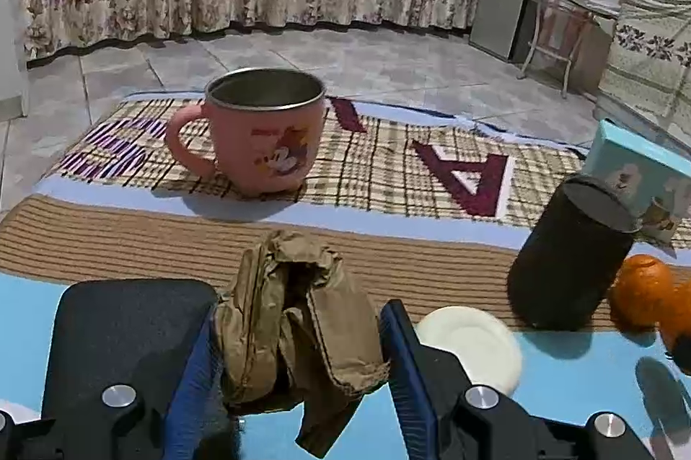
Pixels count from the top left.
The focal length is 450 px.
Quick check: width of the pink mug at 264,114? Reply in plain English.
It measures about 9 cm.

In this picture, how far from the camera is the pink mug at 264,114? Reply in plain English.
About 25 cm.

